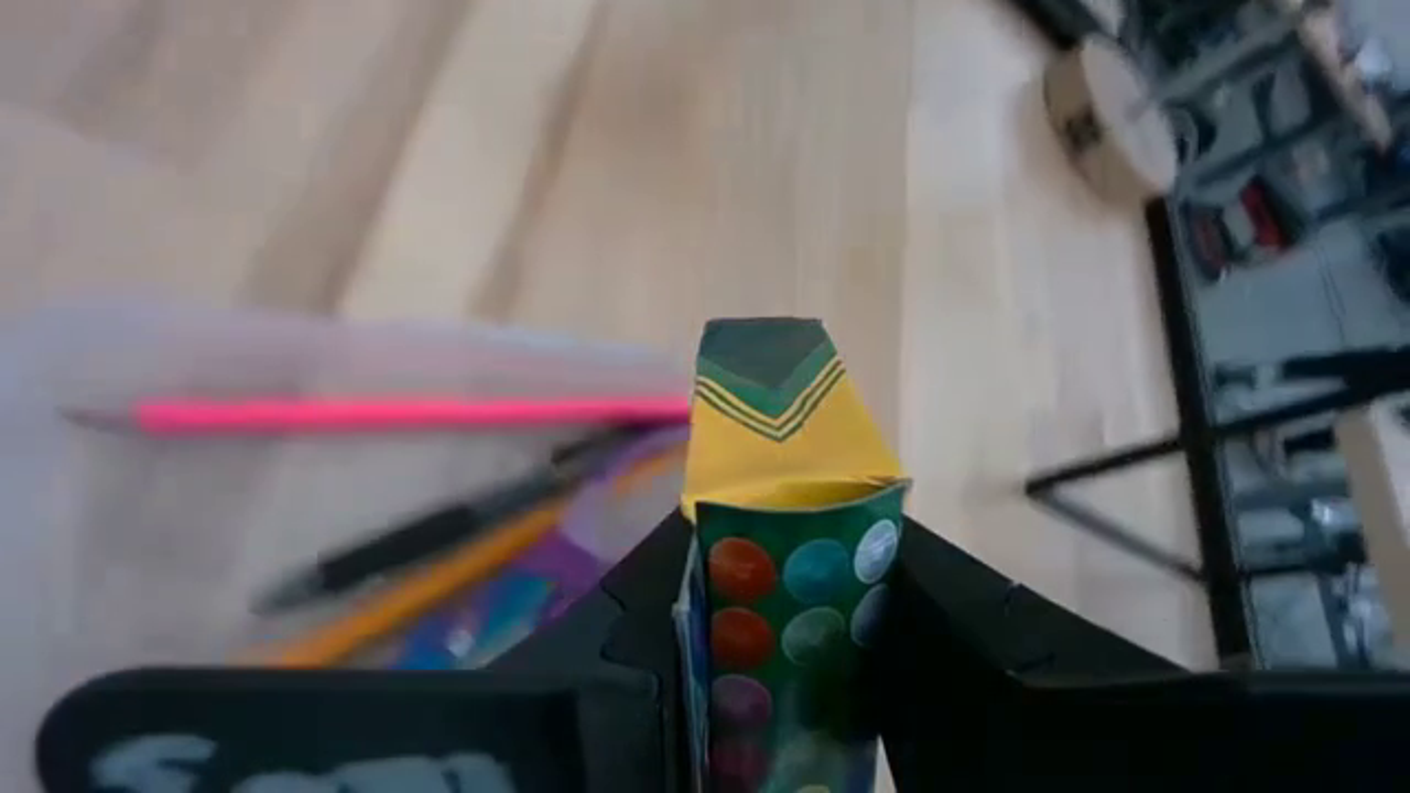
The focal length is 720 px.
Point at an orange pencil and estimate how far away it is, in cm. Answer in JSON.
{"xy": [413, 595], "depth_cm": 18.9}
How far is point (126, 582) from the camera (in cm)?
15.6
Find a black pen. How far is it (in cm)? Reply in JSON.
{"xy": [452, 525], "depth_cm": 20.0}
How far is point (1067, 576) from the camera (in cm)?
37.6
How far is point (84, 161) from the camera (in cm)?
17.6
